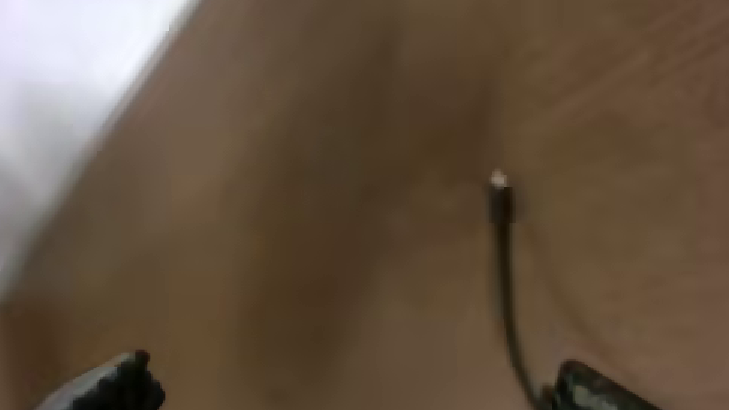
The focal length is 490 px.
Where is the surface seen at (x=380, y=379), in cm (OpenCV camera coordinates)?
(1.0, 10.6, 29.5)

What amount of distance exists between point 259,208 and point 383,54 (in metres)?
0.153

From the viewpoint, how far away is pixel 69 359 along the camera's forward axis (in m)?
0.672

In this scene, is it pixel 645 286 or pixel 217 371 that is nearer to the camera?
pixel 645 286

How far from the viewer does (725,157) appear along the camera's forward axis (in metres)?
0.180

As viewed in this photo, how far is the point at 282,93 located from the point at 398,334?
18.4cm

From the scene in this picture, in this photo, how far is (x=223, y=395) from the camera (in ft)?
1.352

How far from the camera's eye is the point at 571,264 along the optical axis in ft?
0.718

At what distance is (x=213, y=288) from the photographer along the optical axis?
1.364 ft

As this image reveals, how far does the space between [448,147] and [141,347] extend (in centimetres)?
42.6

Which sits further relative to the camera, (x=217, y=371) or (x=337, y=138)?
(x=217, y=371)

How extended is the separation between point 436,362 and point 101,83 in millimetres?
402

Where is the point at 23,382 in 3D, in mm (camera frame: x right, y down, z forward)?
(-602, 313, 840)

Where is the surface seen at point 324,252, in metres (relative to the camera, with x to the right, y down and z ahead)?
(-0.027, 0.031, 0.323)

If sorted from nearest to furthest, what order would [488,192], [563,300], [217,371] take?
1. [563,300]
2. [488,192]
3. [217,371]

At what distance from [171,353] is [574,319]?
39.0 cm

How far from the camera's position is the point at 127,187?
0.518 meters

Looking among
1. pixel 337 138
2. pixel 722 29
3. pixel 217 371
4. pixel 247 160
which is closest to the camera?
pixel 722 29

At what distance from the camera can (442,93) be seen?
259 millimetres

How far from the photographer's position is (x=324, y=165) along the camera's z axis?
12.59 inches

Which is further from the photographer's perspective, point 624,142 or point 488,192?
point 488,192

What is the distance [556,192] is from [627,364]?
0.078 meters

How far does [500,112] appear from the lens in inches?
9.34
